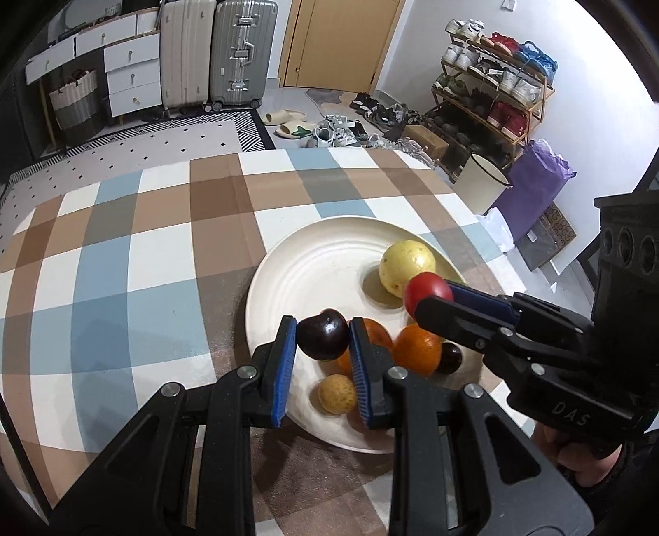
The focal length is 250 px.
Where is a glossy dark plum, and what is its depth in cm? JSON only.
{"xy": [323, 335], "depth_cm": 11.7}
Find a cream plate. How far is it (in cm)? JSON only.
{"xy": [325, 265], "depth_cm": 21.5}
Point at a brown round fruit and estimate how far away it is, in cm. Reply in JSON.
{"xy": [337, 395], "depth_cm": 13.8}
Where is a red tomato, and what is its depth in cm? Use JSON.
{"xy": [424, 285], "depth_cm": 13.5}
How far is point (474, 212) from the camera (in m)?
1.073
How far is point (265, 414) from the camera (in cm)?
6.7
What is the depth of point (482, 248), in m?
0.300
